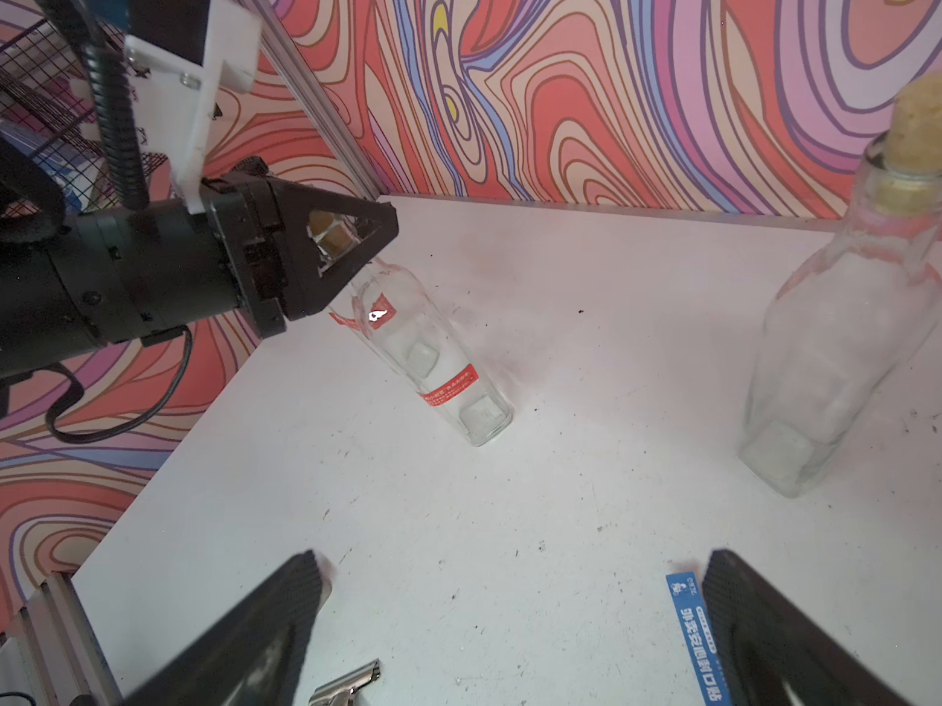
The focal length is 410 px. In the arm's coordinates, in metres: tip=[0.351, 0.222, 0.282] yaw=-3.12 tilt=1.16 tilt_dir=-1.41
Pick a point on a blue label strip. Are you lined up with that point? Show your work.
Blue label strip: at (695, 633)
Going straight down, the gripper lands at: (629, 653)
Gap right in the picture ≈ 0.048 m
Gap up in the picture ≈ 0.010 m
Picture right, in the arm's axes = (cos(yaw), sin(yaw)) = (cos(-3.12), sin(-3.12)) = (-1.000, -0.022)
Picture up, in the arm's axes = (-sin(yaw), cos(yaw)) = (0.022, -1.000)
Move = gap right * picture right + gap up * picture up = 0.048 * (-1.000, -0.022) + 0.010 * (0.022, -1.000) = (-0.048, -0.011) m
Goal = tip + move = (0.351, 0.222) + (-0.048, -0.011) = (0.303, 0.211) m
Length of the move = sqrt((-0.048)^2 + (-0.011)^2) = 0.049 m
Lined up (within 0.02 m)? 0.049 >= 0.02, so no
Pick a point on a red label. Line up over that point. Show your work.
Red label: at (450, 385)
Going straight down, the gripper lands at: (629, 653)
Gap right in the picture ≈ -0.113 m
Gap up in the picture ≈ 0.173 m
Picture right, in the arm's axes = (cos(yaw), sin(yaw)) = (cos(-3.12), sin(-3.12)) = (-1.000, -0.022)
Picture up, in the arm's axes = (-sin(yaw), cos(yaw)) = (0.022, -1.000)
Move = gap right * picture right + gap up * picture up = -0.113 * (-1.000, -0.022) + 0.173 * (0.022, -1.000) = (0.117, -0.171) m
Goal = tip + move = (0.351, 0.222) + (0.117, -0.171) = (0.468, 0.051) m
Length of the move = sqrt(0.117^2 + (-0.171)^2) = 0.207 m
Lined up to begin with (within 0.02 m)? 0.207 >= 0.02, so no
